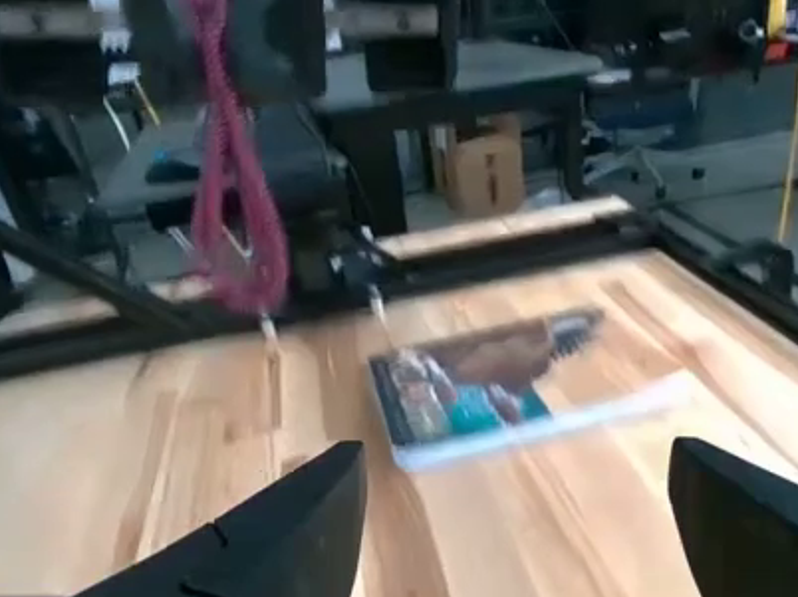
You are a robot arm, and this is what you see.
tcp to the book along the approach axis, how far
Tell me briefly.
The remaining forward travel before the fingers are even with the book is 13.8 in.

